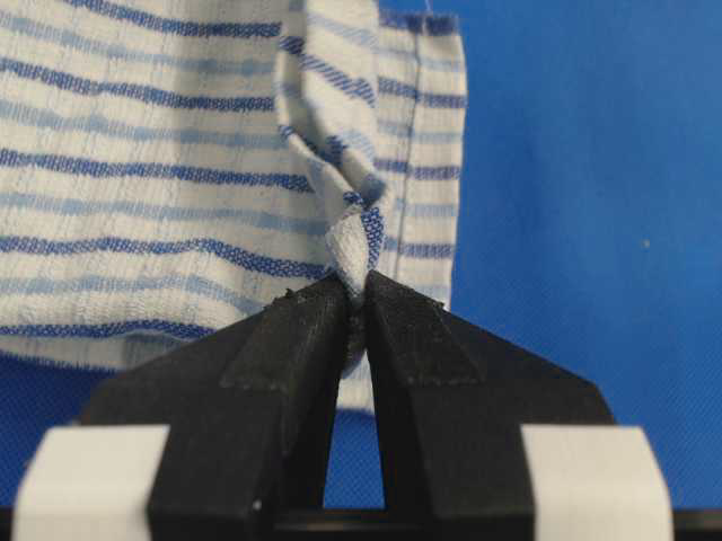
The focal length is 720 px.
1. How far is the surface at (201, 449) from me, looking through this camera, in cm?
Around 7.7 cm.
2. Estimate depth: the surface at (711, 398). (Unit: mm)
Roughly 232 mm from the viewpoint.
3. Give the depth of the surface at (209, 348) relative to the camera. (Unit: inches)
I'd estimate 4.1 in.
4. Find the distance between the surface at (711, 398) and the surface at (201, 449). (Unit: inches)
approx 8.1 in
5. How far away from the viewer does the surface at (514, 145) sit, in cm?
The depth is 25.1 cm.
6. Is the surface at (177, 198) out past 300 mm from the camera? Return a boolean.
False
